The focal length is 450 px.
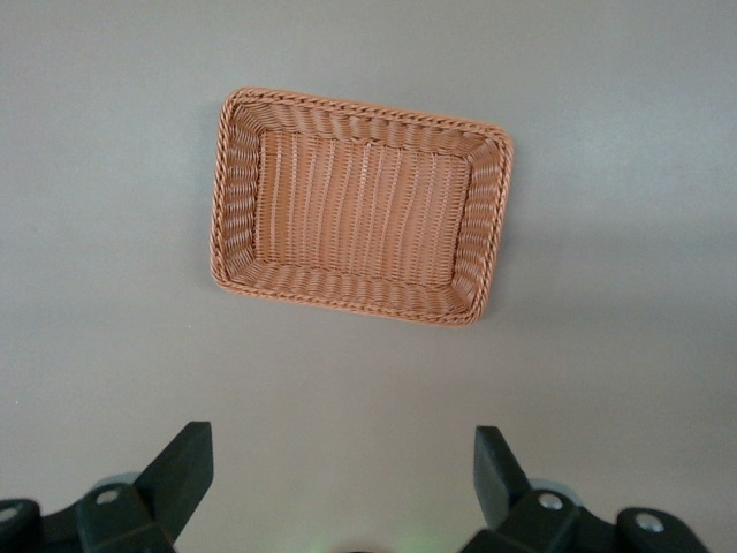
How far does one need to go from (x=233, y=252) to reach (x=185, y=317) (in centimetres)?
13.5

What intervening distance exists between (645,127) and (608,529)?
0.60 metres

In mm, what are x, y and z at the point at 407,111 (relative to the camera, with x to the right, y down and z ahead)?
(40, -195, 511)

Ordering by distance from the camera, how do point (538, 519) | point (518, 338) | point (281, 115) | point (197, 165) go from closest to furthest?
point (538, 519) < point (281, 115) < point (197, 165) < point (518, 338)

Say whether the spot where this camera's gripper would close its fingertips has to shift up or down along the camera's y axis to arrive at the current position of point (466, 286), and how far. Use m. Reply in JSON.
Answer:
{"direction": "up", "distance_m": 0.056}

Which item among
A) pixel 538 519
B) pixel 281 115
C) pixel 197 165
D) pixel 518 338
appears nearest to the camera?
pixel 538 519

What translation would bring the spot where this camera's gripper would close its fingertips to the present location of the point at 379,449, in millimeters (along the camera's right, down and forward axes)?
(21, 188, 498)

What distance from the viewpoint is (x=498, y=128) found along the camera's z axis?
0.51 metres

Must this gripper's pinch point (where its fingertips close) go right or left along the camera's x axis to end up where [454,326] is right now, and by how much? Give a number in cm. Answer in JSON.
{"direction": "right", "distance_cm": 11.3}

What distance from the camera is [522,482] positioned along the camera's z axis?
0.12 meters

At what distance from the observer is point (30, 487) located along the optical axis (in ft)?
2.25

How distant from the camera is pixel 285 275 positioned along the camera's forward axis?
23.13 inches

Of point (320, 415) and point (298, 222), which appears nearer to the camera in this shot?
point (298, 222)

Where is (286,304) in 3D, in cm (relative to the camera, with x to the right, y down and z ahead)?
(-11.9, 3.2, 62.0)

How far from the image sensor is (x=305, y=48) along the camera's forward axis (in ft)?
1.82

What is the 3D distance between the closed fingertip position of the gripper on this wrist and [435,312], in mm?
411

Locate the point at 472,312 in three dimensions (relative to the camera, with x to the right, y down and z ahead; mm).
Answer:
(124, 39, 552)

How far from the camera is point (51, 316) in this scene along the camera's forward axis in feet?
2.07

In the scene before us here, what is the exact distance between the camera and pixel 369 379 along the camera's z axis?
2.100 feet

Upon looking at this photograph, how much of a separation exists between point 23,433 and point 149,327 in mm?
268

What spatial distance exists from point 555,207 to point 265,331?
0.43 m

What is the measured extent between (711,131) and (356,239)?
0.47 metres

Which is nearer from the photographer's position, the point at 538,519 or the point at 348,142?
the point at 538,519

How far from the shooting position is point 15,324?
2.077ft

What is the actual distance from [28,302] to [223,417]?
320mm

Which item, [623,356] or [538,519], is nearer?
[538,519]

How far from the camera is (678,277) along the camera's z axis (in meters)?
0.60
